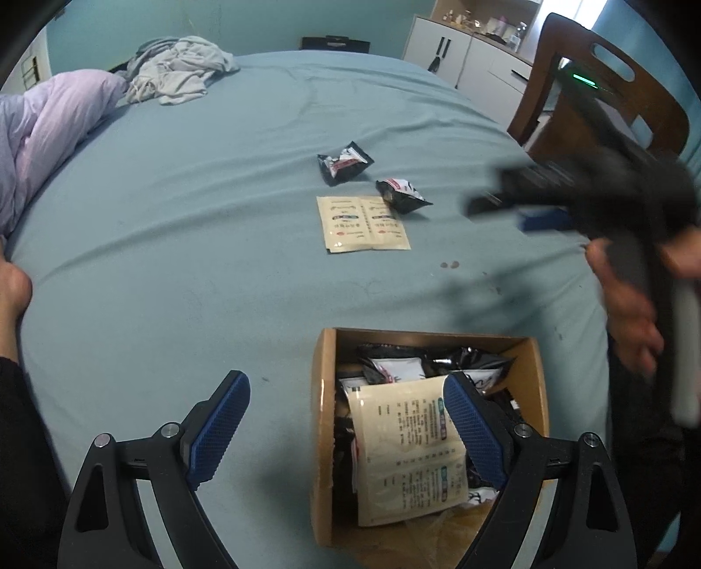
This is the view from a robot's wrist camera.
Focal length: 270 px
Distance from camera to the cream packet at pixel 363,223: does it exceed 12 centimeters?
Yes

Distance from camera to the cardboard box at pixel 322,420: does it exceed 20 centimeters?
No

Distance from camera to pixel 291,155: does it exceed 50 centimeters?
No

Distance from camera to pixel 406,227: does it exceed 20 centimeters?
Yes

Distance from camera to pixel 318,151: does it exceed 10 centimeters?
Yes

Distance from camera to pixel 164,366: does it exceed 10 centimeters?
Yes

